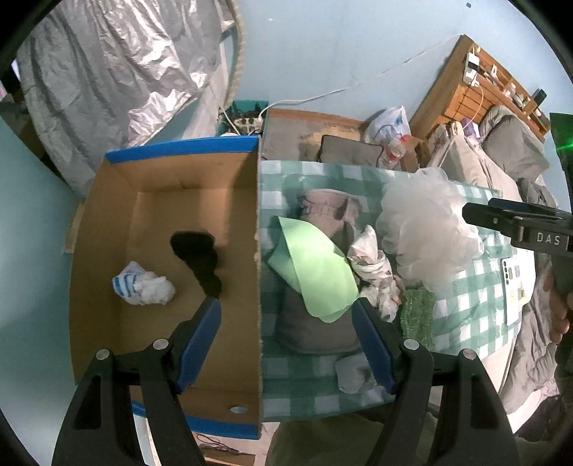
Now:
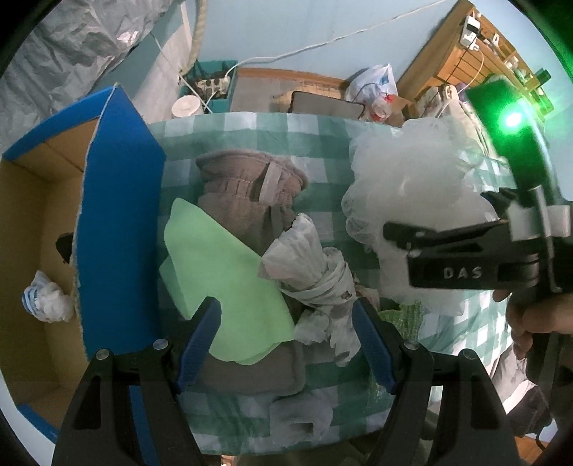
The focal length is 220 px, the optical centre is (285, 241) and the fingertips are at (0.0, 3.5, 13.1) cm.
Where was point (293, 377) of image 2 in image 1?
[355, 334]
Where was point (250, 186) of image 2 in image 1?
[335, 211]
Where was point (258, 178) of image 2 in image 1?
[340, 207]
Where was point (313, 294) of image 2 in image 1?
[373, 268]
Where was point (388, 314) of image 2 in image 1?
[411, 292]
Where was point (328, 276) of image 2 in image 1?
[380, 260]
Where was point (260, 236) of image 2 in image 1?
[341, 240]
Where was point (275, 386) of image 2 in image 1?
[344, 340]
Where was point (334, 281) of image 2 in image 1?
[382, 263]
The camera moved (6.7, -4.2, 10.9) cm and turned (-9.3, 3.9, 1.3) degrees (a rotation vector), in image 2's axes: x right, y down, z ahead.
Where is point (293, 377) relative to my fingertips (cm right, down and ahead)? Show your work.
Same point in image 1: (355, 334)
Lens distortion: too large to triangulate
Depth: about 15.8 cm
Right of the camera: about 0.7 cm
Down from the camera: about 11.4 cm
From the fingertips = (right, down, depth) - fingertips = (0.7, 11.4, 15.8) - (0.0, 3.5, 13.1) = (0.7, 7.9, 2.7) cm
Would the fingertips close on that exact spot? no
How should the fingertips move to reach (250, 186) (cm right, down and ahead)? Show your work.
Same point in image 1: (335, 211)
Lens distortion: small
With the camera's turn undone = (335, 211) rotated by (9.3, -3.9, -1.3) degrees = (320, 173)
Disparity in x = 320 - 250 = 70 px
Pixels from centre = 320 - 285 = 35 px
Depth = (focal length * move right - pixels from centre * move ahead) / disparity = (220 * 6.7 - 35 * 10.9) / 70 = (1474 - 381.5) / 70 = 1092.5 / 70 = 15.6 cm
Right of the camera = (x - centre x) * depth / focal length = (250 - 285) * 15.6 / 220 = -2.5 cm
Down from the camera = (y - centre y) * depth / focal length = (186 - 241) * 15.6 / 220 = -3.9 cm
From the fingertips = (right, down, depth) - fingertips = (-2.5, -3.9, 15.6) - (0.0, 3.5, 13.1) = (-2.5, -7.4, 2.5) cm
Would the fingertips close on that exact spot? no
